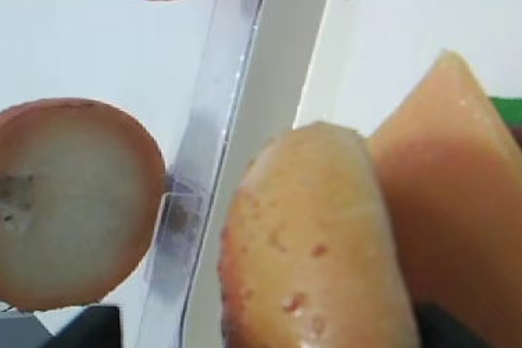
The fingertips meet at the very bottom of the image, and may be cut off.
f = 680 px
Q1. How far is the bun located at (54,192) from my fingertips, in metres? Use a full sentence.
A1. The separation between the fingertips and the bun located at (54,192) measures 0.185 m.

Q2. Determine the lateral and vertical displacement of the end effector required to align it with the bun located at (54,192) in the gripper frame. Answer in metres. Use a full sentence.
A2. To line the gripper up with the bun located at (54,192) in its own frame, it should move 0.085 m to the left and 0.029 m down.

